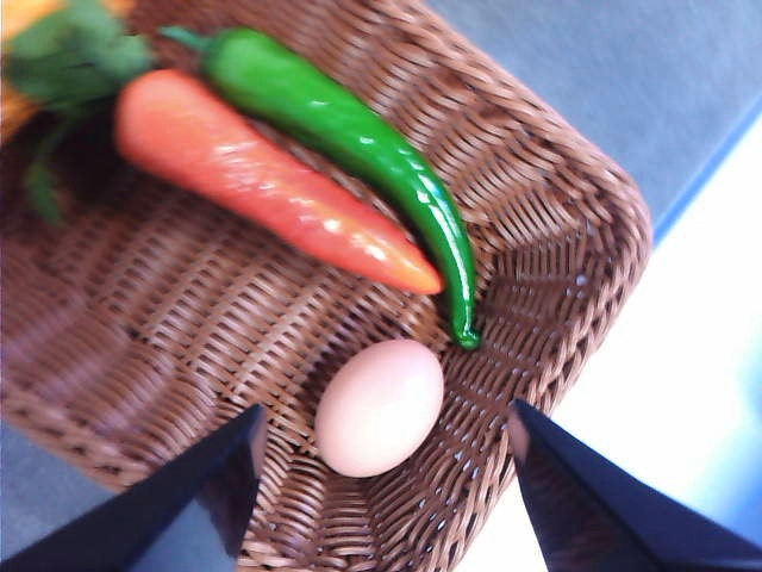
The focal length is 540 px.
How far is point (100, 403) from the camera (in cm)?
19.5
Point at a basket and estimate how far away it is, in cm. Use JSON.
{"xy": [160, 315], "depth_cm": 23.3}
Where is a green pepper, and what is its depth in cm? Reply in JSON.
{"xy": [255, 72], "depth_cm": 21.1}
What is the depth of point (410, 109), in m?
0.22
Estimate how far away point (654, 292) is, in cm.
27.7
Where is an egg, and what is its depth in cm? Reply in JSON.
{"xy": [379, 405], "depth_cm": 20.7}
